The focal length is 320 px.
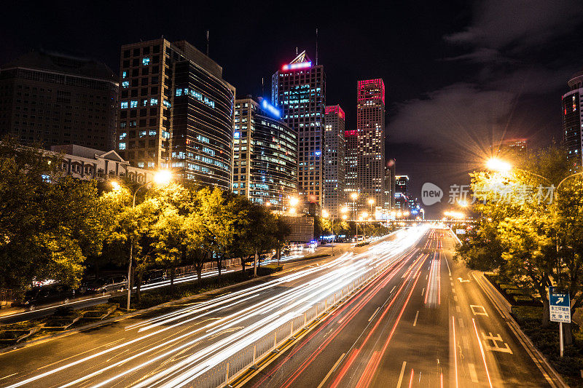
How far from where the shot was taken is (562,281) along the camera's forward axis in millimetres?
17250

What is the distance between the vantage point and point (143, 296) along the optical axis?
101 ft

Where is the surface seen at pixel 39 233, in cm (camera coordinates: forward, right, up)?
(1750, -1398, -218)

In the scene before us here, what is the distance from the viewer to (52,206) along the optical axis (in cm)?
1852

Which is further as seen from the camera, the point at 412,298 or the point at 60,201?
the point at 412,298

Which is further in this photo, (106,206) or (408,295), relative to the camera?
(408,295)

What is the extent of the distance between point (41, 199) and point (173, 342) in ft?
38.5

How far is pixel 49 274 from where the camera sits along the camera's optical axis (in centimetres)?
1875

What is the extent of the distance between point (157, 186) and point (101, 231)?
24.1ft

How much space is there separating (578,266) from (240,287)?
31.6m

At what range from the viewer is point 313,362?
1697 centimetres

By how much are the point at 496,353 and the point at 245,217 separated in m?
30.1

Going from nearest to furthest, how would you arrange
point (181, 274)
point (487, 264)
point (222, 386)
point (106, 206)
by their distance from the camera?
1. point (222, 386)
2. point (106, 206)
3. point (487, 264)
4. point (181, 274)

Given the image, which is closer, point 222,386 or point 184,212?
point 222,386

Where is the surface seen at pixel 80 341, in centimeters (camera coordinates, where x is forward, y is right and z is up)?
(2002, -1339, -939)

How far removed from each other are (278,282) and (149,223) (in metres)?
20.4

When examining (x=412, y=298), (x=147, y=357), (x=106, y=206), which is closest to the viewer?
(x=147, y=357)

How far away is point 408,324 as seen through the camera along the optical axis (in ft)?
79.0

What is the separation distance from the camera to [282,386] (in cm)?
1431

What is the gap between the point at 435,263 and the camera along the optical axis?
200ft

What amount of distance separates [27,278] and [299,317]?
696 inches

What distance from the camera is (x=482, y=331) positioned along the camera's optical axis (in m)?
22.5

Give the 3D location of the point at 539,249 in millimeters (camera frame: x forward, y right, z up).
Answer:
(16750, 13183, -2942)
